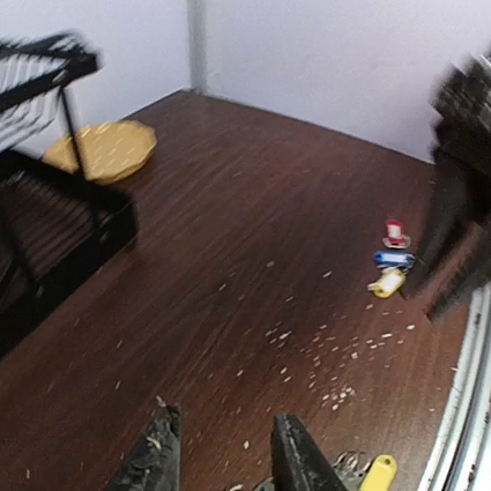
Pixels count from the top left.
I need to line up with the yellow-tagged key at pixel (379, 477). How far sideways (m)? 0.130 right
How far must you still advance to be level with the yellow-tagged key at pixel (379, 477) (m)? 0.093
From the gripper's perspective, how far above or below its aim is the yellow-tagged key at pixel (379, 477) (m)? 0.212 down
